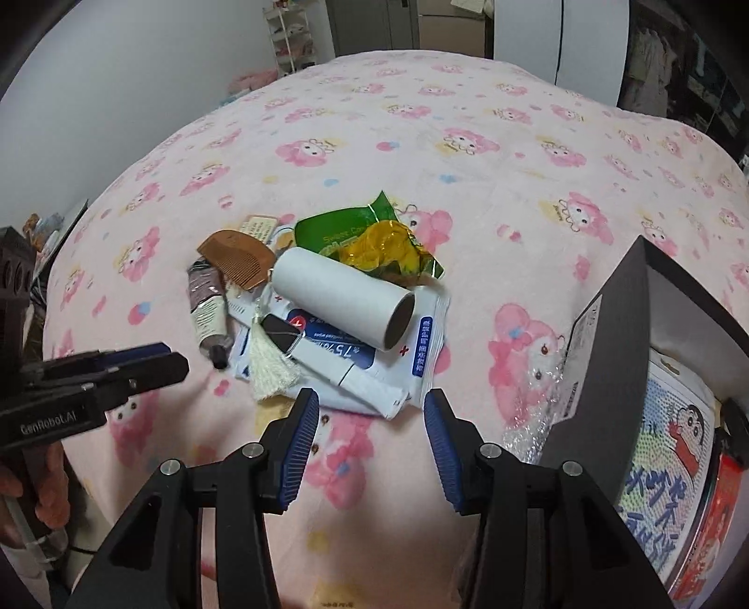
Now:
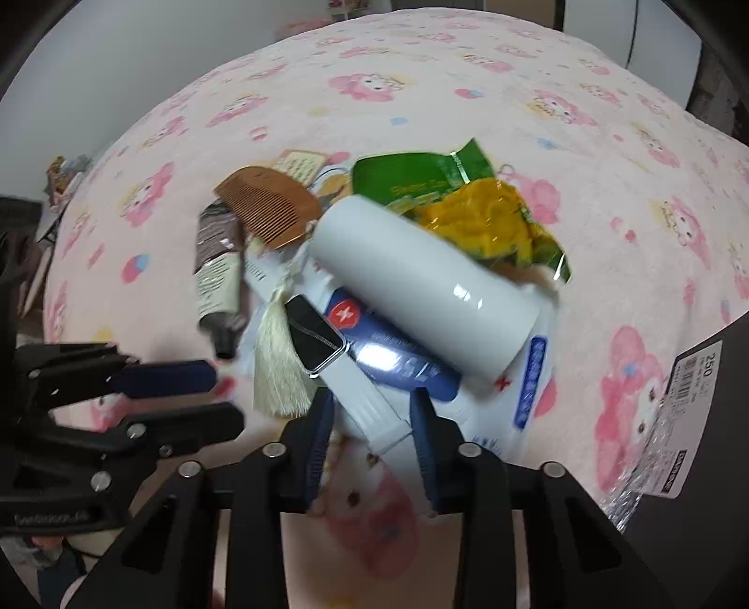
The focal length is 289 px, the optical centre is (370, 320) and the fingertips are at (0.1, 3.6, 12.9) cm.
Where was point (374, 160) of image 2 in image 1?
[311, 219]
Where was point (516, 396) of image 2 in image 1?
[412, 356]
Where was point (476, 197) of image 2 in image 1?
[372, 235]
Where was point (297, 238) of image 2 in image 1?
[262, 281]
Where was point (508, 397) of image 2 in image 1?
[407, 358]
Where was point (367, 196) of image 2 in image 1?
[306, 247]
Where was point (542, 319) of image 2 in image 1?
[430, 306]
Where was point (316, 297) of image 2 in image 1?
[279, 314]
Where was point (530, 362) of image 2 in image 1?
[420, 333]
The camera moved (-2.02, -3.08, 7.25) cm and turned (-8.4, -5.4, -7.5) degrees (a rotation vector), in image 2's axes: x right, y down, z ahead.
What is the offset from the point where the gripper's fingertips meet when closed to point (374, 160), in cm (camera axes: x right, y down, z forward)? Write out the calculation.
Match in image 1: (311, 219)
Lens distortion: too large to triangulate
Estimated depth ≈ 15.5 cm
Right of the camera ≈ 0.2 cm
Down from the camera ≈ -9.6 cm
From the fingertips = (right, down, depth) - fingertips = (0.2, -9.6, 15.5) - (0.1, 3.6, 12.9) = (0.1, -13.2, 2.6) cm
Between the fingers? no
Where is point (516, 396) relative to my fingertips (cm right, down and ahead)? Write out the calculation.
Match in image 1: (412, 356)
Lens distortion: too large to triangulate
Estimated depth ≈ 10.9 cm
Right of the camera ≈ 6.2 cm
Down from the camera ≈ 3.2 cm
From the fingertips = (right, down, depth) - fingertips = (6.2, 3.2, 10.9) - (0.1, 3.6, 12.9) = (6.1, -0.4, -2.0) cm
Between the fingers? no
